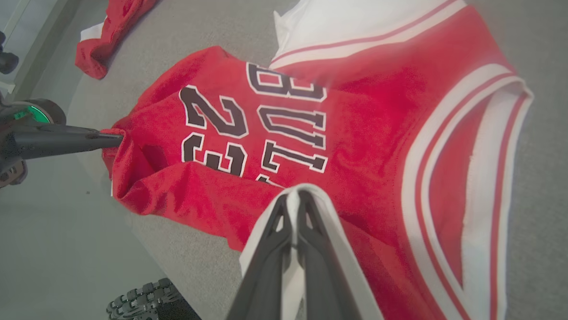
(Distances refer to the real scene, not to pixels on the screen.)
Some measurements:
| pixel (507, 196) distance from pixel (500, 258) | 1.5 inches |
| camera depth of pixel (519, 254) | 5.1 inches |
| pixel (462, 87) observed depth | 5.8 inches |
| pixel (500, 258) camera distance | 5.2 inches |
